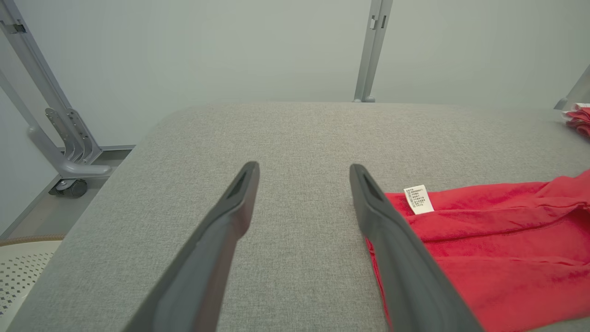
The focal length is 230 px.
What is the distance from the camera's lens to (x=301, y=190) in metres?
0.28

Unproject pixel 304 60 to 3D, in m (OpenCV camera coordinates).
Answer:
(0.036, -0.306, 0.698)

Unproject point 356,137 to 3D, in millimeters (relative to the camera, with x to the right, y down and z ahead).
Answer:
(104, -35, 371)

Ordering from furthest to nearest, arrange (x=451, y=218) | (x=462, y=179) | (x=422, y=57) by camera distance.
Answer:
(x=422, y=57)
(x=462, y=179)
(x=451, y=218)

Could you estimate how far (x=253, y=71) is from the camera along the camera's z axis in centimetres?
70.4

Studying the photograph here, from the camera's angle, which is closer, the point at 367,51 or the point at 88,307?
the point at 88,307

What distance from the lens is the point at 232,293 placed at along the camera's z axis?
20.1cm

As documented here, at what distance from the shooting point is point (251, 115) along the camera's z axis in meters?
0.43

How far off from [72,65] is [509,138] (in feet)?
3.62

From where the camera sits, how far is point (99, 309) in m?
0.19

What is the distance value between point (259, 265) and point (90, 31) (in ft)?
2.62

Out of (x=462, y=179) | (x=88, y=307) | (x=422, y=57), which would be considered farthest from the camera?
(x=422, y=57)

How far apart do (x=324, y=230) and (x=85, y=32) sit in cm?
82.8

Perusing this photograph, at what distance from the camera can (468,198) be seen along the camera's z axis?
0.26 meters

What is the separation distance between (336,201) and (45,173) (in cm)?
86.0

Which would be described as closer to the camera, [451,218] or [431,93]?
[451,218]

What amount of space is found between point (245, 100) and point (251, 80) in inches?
2.86

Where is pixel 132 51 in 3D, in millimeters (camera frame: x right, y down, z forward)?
(-470, -312, 640)

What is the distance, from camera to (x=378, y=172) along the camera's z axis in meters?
0.31

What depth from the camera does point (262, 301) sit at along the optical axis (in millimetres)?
196

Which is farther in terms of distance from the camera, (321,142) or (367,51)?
(367,51)

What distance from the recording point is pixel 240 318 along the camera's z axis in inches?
7.38

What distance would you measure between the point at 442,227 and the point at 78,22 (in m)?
0.94
